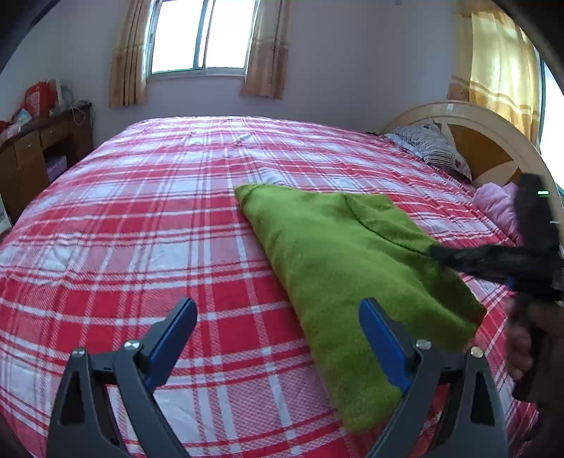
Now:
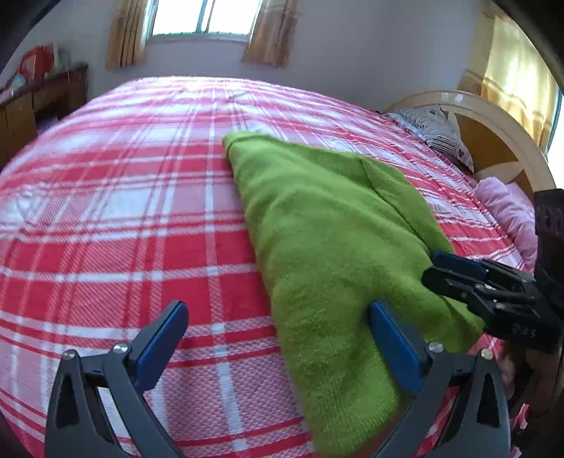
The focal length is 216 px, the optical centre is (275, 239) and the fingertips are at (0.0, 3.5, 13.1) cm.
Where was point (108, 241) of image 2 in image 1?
[160, 290]
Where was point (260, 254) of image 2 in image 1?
[289, 291]
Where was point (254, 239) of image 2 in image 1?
[282, 279]
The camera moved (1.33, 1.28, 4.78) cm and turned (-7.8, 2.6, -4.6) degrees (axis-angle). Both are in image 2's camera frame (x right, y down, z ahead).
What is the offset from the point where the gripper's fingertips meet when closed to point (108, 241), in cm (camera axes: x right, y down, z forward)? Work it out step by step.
In image 1: (160, 290)
Lens distortion: too large to triangulate
Depth ≈ 13.5 cm
Right of the camera ≈ -13.4 cm
Down from the camera ≈ 0.2 cm
Offset = (right, down, depth) − fingertips = (-13.4, 0.2, 13.5) − (0.0, 3.5, 13.1) = (-13.4, -3.3, 0.4) cm
Between the fingers? no
